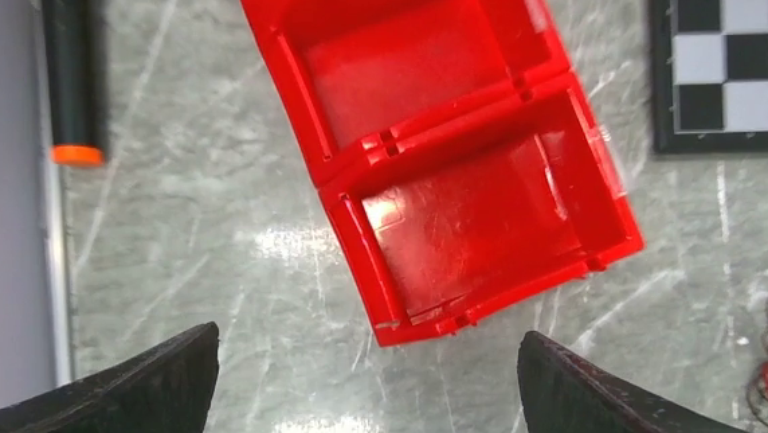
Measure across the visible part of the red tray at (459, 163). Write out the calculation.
Real size ≈ 18.1 cm
Edges: (303, 154), (563, 49)
Size in the image = √((563 - 303)² + (154 - 49)²) = 280 px
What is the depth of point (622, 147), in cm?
40.0
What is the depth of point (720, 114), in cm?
37.9
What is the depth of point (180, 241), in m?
0.403
